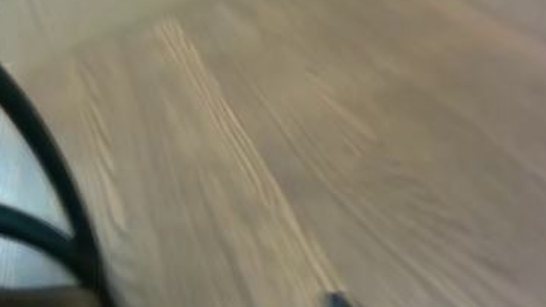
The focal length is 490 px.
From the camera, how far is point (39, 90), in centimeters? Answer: I'd say 73.7 centimeters.
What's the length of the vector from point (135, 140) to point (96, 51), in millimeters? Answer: Somewhere around 285 millimeters.
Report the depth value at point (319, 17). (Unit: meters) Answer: It's about 0.758 meters away.
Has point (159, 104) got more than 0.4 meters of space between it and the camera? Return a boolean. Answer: true
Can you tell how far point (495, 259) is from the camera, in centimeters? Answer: The camera is 41.8 centimeters from point (495, 259).
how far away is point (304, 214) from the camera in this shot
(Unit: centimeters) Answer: Close to 47.8 centimeters.
